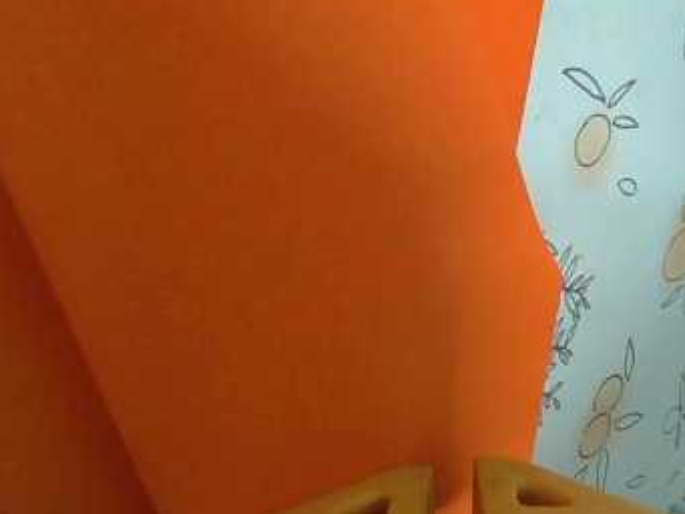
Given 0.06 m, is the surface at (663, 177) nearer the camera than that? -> No.
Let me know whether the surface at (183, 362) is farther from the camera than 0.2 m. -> No.
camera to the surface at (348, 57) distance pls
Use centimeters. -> 6.9 cm.
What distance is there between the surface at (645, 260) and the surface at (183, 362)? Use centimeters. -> 9.0 cm.
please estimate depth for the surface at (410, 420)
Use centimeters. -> 8.6 cm.
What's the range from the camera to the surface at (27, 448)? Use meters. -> 0.071 m.
